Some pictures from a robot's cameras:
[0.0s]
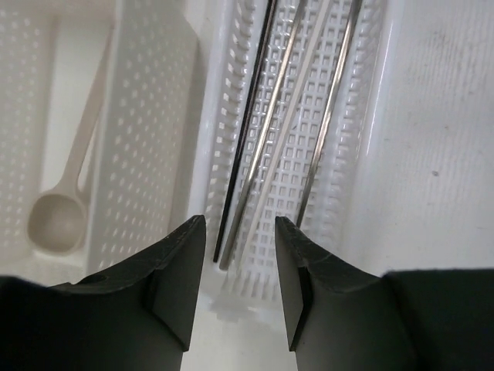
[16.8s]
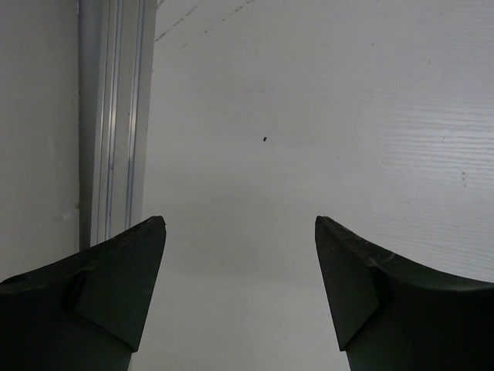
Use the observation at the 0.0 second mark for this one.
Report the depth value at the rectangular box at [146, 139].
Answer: 6.7 inches
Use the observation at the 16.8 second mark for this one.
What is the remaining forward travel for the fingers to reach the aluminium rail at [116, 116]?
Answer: 8.5 inches
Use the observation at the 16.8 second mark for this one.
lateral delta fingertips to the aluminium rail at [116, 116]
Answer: left by 6.0 inches
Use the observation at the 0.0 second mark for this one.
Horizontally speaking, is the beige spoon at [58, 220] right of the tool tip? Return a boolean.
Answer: false
